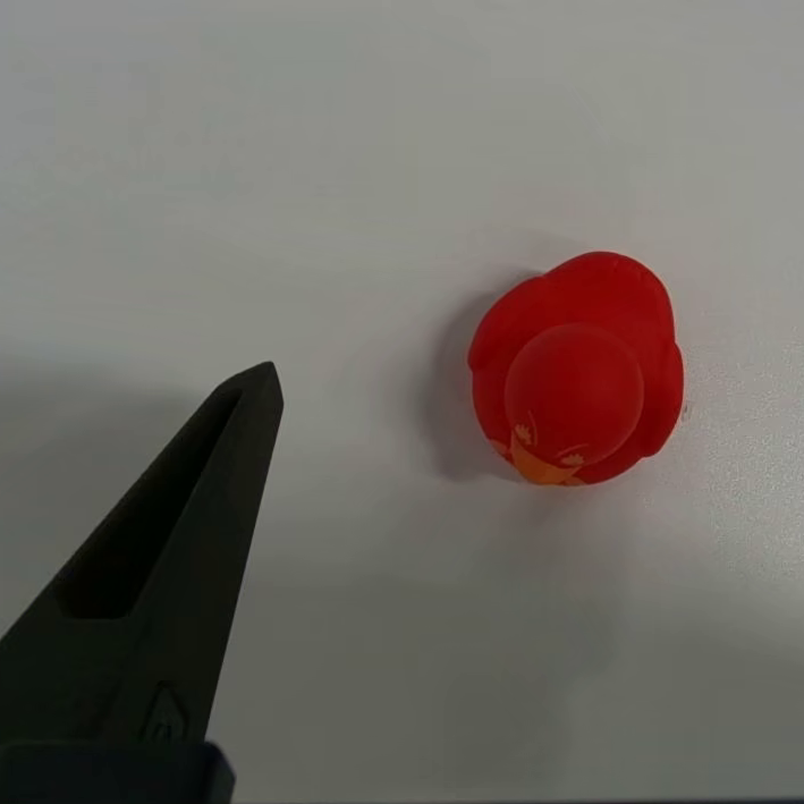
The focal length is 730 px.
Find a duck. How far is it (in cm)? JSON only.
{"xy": [576, 367], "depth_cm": 13.0}
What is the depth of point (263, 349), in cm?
17.3
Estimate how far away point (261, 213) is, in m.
0.178
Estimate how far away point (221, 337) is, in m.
0.173
